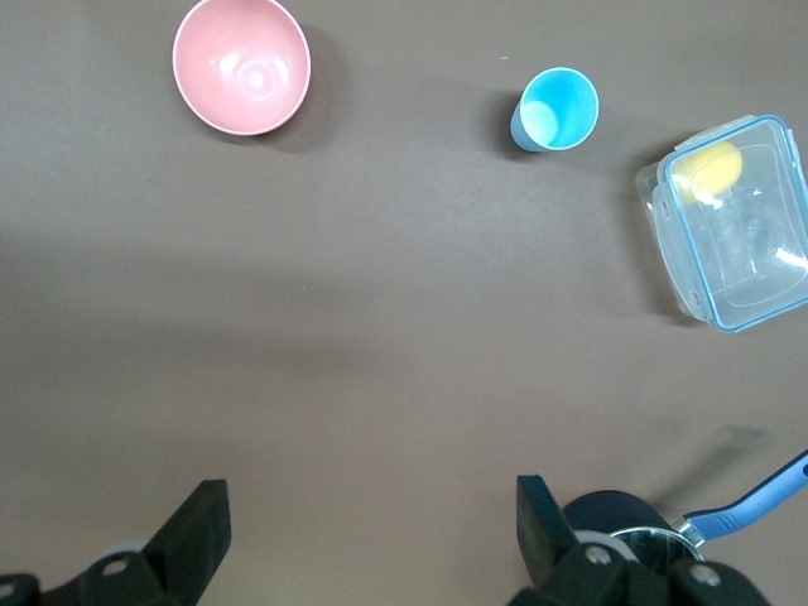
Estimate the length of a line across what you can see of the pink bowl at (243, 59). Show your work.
Real size ≈ 13.4 cm
Opposite edges: (173, 67), (309, 67)
Apparent size = 309 - 173 = 136 px
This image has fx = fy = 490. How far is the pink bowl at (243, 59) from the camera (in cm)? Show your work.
Distance = focal length · real size / apparent size = 490 · 13.4 / 136 = 48.3 cm
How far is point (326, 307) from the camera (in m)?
0.567
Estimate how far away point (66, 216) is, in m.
0.542
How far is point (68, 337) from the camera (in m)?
0.564
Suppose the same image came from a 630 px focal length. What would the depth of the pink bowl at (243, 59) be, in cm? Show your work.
Distance = focal length · real size / apparent size = 630 · 13.4 / 136 = 62.1 cm
